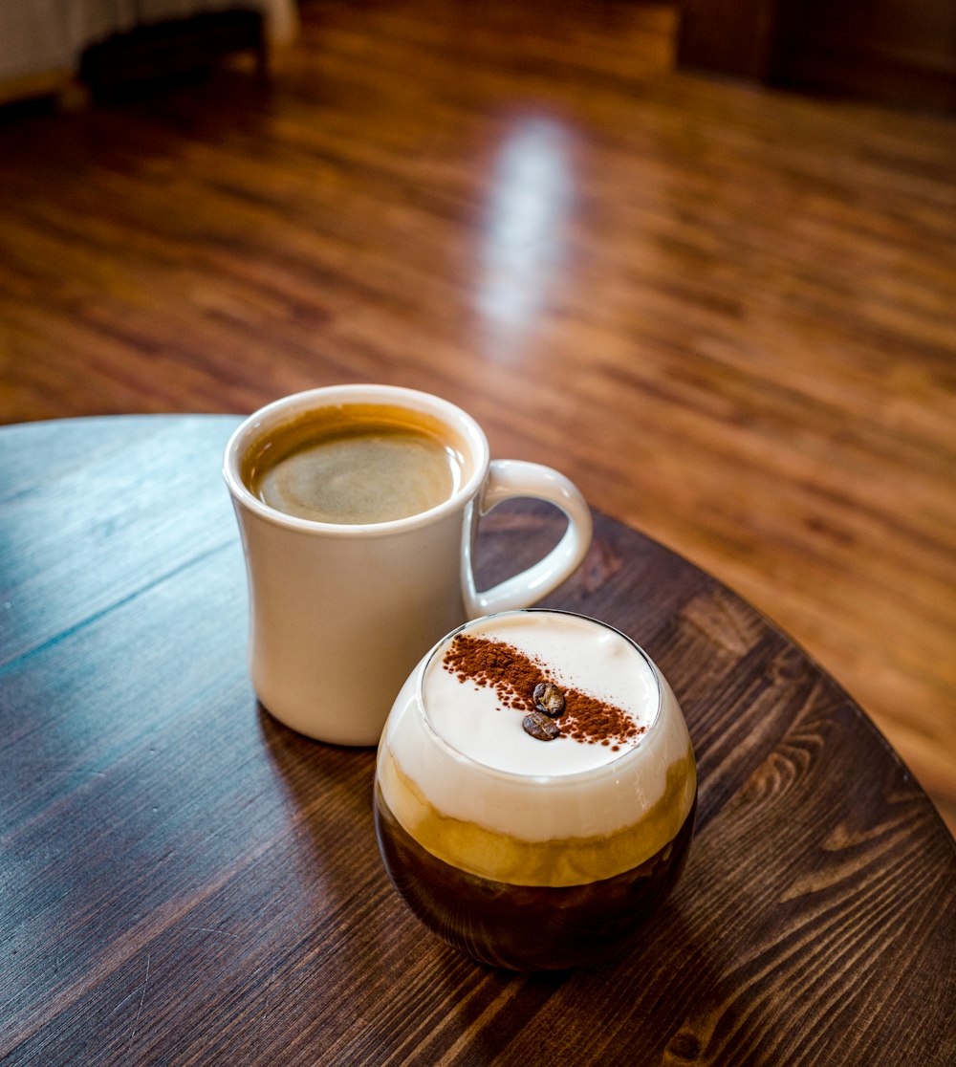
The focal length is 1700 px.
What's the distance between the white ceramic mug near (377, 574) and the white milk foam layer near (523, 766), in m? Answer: 0.090 m.
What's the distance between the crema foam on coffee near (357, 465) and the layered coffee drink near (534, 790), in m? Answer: 0.159 m.
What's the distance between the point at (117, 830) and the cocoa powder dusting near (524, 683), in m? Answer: 0.145 m.
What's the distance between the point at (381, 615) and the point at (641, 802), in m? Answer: 0.113 m.
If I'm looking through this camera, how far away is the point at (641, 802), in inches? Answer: 18.2 in.
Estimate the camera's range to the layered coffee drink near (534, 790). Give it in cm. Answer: 45.3 cm.
